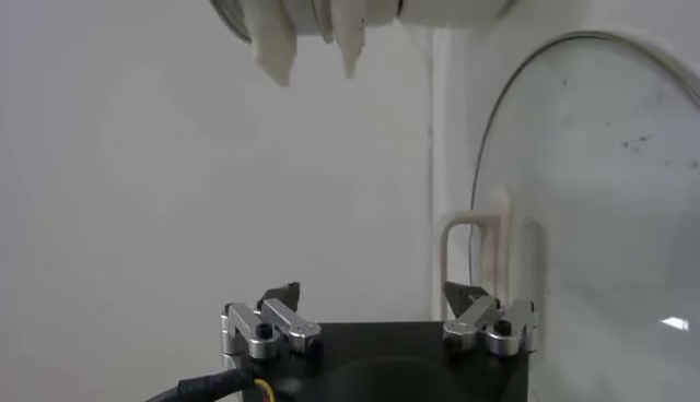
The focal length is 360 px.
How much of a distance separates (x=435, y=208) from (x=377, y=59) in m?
0.268

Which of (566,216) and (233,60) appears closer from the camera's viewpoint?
(566,216)

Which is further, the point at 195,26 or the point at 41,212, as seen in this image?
the point at 41,212

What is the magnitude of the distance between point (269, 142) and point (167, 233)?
0.819 ft

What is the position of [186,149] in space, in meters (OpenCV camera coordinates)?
(-0.294, -0.097, 0.631)

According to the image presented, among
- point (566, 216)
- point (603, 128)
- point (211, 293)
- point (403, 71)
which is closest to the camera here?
point (603, 128)

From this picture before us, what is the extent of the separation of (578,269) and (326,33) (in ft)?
0.758

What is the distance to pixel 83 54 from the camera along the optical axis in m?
0.626

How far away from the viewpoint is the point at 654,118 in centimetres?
14.7

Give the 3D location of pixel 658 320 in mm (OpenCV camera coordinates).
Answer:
(127, 48, 147)

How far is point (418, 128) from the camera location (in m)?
0.613

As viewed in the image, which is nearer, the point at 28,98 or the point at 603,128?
the point at 603,128

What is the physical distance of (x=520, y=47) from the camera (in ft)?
0.869

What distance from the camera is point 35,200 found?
653 millimetres

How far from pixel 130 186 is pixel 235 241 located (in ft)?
0.706

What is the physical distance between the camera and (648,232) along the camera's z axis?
0.152m

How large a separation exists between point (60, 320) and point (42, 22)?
541 millimetres

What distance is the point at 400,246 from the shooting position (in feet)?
2.072

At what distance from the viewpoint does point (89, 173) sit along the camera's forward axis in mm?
644

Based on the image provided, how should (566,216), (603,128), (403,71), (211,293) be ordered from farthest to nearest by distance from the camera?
(211,293) > (403,71) > (566,216) > (603,128)

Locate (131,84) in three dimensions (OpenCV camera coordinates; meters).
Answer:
(-0.389, -0.210, 0.625)

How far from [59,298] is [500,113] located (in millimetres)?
811

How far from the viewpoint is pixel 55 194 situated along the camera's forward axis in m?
0.650
